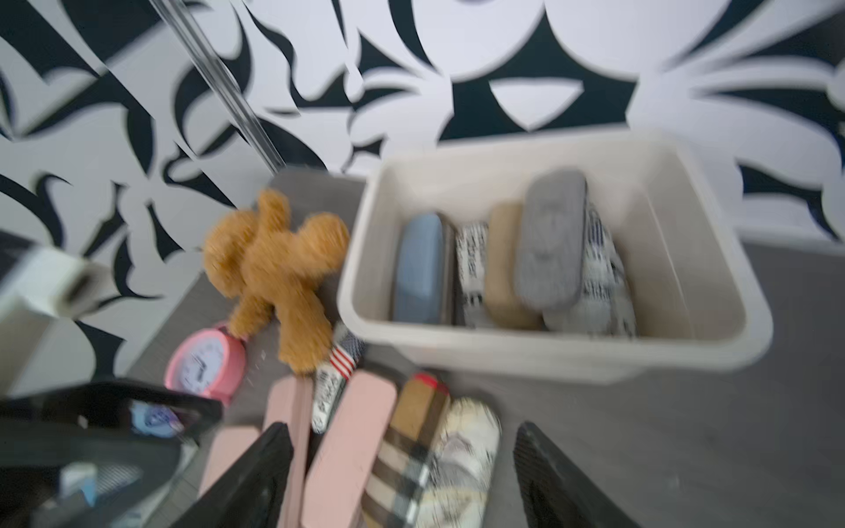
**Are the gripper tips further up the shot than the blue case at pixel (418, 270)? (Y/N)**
N

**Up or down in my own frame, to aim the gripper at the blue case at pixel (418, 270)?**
down

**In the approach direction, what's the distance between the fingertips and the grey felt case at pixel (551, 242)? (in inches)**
8.2

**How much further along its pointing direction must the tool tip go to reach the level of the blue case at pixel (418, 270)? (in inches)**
10.0

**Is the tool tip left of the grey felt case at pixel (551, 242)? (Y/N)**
Y

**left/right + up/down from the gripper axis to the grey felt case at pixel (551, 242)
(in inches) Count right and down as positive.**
[5.4, 0.9]

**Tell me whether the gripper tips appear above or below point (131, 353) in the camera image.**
below

